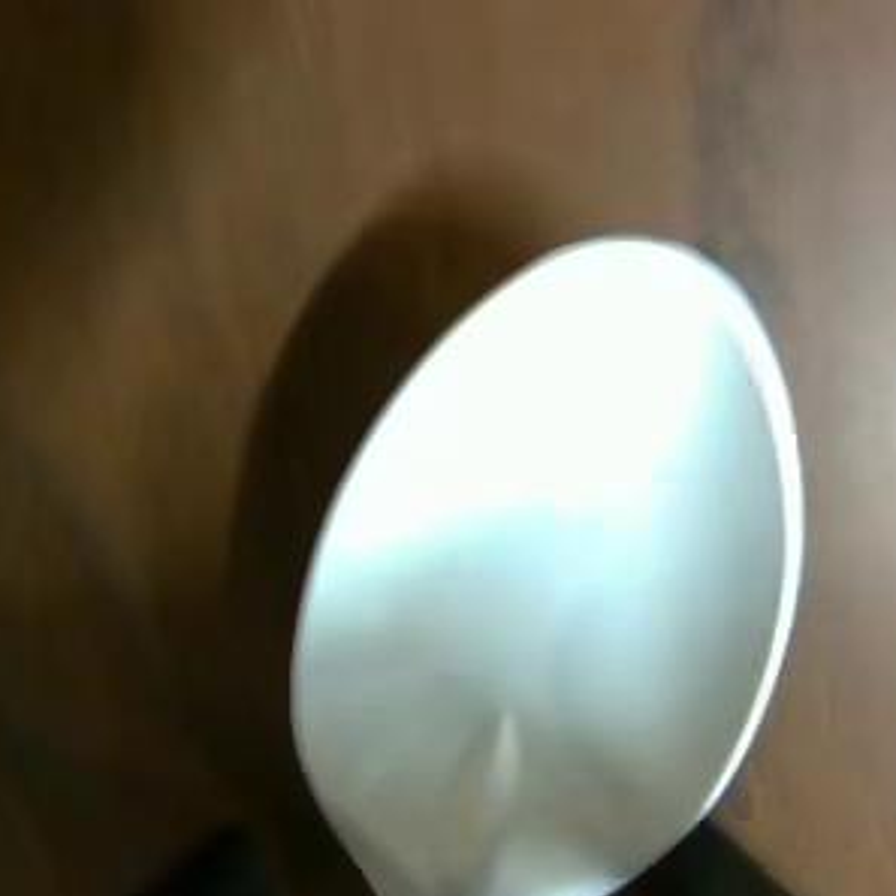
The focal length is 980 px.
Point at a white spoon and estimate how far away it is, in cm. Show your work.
Location: (550, 604)
Edges: (299, 601), (755, 731)
Span in the image = sqrt((755 - 299)^2 + (731 - 601)^2) = 474 px
Physical span: about 3.9 cm
Depth = focal length * physical span / span in the image = 980 * 3.9 / 474 = 8.1 cm
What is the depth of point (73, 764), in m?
0.10
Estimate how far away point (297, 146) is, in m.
0.07
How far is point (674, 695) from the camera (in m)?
0.08
